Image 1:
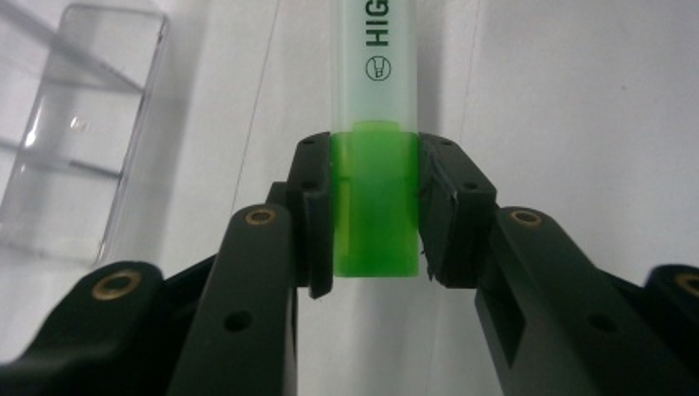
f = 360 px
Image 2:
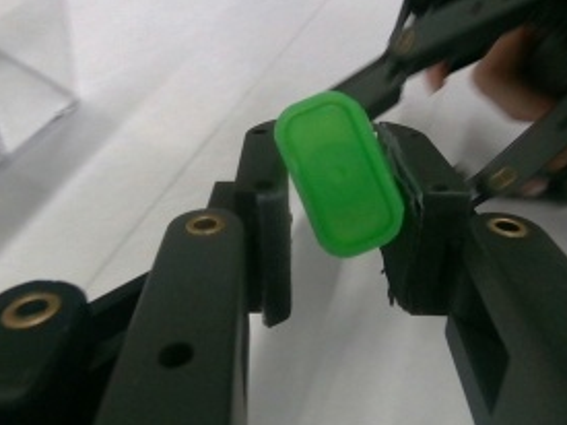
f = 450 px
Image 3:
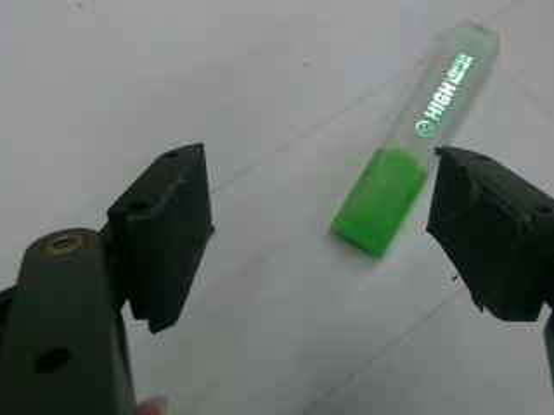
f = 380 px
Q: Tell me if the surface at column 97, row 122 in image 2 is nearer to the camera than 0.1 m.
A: No
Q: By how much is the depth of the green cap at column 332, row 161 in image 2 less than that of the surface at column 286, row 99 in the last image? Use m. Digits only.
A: 0.093
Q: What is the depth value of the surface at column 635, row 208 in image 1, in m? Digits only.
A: 0.140
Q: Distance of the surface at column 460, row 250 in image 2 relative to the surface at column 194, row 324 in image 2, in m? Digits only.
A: 0.052
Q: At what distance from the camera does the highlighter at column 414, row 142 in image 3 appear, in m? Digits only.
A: 0.154
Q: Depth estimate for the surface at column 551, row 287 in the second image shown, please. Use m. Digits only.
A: 0.063
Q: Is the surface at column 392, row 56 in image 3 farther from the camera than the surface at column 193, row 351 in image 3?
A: Yes
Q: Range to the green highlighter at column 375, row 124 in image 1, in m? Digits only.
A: 0.089
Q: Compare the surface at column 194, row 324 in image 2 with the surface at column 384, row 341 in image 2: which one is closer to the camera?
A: surface at column 194, row 324 in image 2
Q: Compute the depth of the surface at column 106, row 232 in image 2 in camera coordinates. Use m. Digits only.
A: 0.170
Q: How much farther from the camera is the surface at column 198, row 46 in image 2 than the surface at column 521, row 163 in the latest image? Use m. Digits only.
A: 0.071
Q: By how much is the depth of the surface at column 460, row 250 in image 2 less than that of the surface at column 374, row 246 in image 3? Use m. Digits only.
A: 0.063
